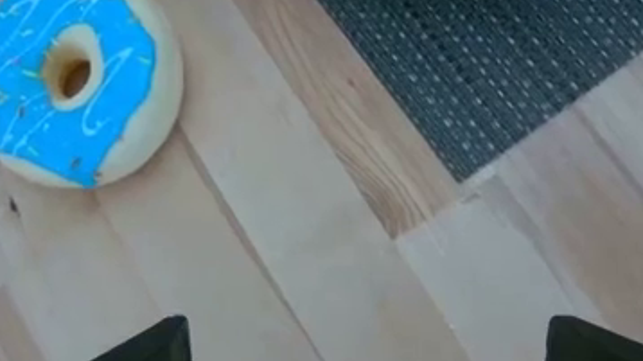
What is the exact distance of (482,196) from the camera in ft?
0.671

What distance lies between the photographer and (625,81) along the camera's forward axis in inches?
8.06

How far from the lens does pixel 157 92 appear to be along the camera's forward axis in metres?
0.210

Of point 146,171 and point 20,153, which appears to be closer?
point 20,153

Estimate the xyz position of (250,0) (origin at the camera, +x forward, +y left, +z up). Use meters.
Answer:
(0.236, 0.028, 0.070)

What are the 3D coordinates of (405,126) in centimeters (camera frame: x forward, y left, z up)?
(21.5, -3.0, 1.9)

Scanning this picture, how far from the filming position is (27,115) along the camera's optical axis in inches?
8.26

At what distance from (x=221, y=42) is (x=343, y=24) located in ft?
0.159

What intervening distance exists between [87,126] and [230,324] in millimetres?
86

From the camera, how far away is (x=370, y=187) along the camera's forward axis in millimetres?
212

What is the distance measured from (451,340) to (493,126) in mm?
76

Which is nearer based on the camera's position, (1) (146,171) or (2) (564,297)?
(2) (564,297)

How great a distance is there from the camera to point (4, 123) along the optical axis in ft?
0.691

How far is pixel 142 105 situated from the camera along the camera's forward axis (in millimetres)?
207

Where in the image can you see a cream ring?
(74,78)

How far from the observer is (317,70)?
0.225 meters

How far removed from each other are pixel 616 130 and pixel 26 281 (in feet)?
0.746

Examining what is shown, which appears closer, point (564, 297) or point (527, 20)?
point (564, 297)
